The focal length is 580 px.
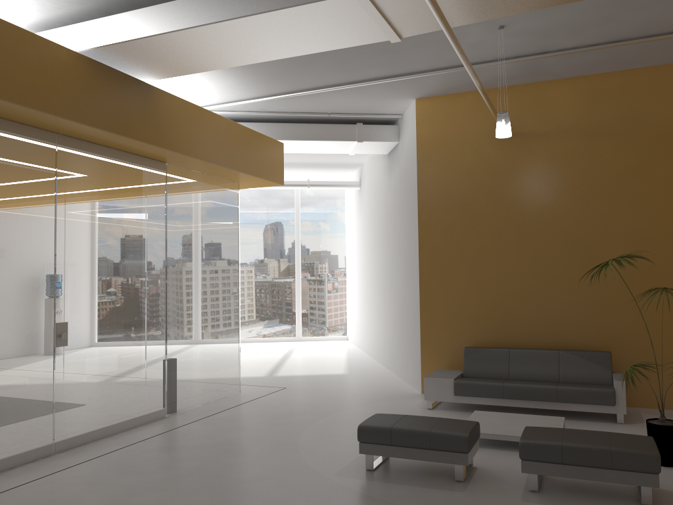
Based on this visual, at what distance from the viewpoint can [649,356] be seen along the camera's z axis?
7605mm

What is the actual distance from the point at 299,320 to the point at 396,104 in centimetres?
875

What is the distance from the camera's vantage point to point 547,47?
7042 mm

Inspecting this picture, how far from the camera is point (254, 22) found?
519 centimetres

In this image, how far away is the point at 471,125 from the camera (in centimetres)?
864

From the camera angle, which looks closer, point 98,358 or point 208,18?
point 208,18

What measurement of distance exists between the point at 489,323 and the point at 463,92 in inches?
136

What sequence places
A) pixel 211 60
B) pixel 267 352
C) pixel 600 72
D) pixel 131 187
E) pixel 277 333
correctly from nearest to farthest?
pixel 211 60 < pixel 131 187 < pixel 600 72 < pixel 267 352 < pixel 277 333

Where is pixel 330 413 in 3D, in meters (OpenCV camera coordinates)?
(-0.08, 2.08, 7.52)

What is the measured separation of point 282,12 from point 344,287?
12.3m

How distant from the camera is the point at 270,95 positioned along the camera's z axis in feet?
28.6

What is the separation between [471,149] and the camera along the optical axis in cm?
863

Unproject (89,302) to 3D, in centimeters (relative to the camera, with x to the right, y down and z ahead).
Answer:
(-271, 54, 638)

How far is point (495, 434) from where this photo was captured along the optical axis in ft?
19.3

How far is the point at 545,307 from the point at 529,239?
98 centimetres

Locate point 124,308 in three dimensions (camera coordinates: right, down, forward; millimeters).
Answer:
(-2498, 662, 6870)

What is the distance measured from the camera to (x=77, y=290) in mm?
6252

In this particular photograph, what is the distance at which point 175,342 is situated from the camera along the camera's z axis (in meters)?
7.67

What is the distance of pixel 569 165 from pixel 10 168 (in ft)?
22.4

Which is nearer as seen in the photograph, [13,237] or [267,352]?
[13,237]

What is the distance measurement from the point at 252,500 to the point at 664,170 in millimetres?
6547

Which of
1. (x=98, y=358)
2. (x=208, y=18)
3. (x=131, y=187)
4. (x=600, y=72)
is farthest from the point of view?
(x=600, y=72)

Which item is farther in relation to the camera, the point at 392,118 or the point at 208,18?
the point at 392,118
